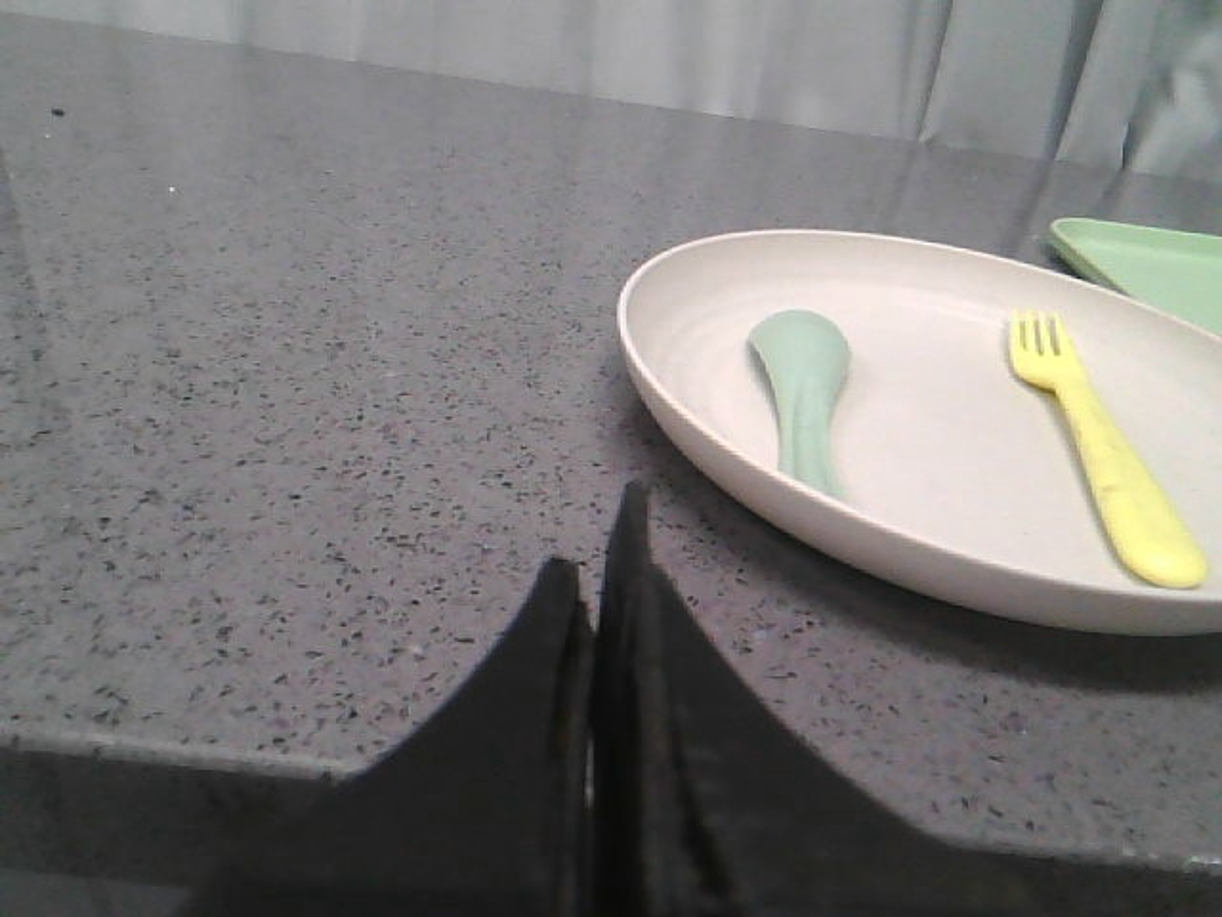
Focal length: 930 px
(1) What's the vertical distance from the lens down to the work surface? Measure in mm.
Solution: 145 millimeters
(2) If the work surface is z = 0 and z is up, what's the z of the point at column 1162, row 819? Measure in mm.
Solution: 0 millimeters
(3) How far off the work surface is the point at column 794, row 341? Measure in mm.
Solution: 15 millimeters
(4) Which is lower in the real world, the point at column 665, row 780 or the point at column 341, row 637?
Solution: the point at column 341, row 637
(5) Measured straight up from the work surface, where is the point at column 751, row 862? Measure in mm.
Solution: 92 millimeters
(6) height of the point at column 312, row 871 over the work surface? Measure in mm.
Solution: 92 millimeters
